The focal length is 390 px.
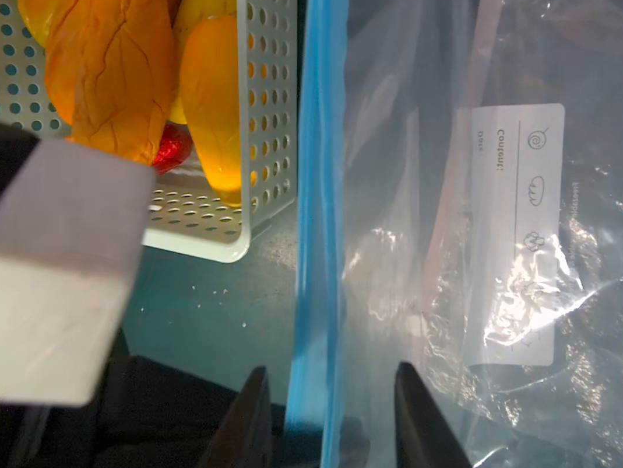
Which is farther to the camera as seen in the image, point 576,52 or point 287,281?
point 287,281

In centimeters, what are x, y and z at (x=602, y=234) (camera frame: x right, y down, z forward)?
(16.7, -0.1, 22.2)

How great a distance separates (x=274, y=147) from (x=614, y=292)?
217mm

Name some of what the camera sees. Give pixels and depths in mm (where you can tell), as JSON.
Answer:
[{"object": "clear zip-top bag", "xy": [417, 97]}, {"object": "blue zipper strip", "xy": [319, 146]}, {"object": "pale perforated basket", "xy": [272, 24], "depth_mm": 220}]

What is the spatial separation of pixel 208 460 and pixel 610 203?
239 mm

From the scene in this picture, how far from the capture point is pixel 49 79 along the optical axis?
0.261 meters

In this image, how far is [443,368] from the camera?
0.288 meters

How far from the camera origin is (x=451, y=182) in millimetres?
246

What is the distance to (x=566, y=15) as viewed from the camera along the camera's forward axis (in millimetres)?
196

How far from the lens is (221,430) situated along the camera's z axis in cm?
8.1

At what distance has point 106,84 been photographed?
0.783 ft

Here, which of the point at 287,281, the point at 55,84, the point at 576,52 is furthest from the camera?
the point at 287,281

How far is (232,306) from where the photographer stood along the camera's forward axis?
35.6 cm

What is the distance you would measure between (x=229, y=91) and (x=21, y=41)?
7.87 inches

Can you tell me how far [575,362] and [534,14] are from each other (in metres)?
0.196

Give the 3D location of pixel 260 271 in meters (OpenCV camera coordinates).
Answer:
(-0.041, 0.026, 0.334)

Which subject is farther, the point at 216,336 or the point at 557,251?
the point at 216,336

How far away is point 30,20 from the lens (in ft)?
0.913
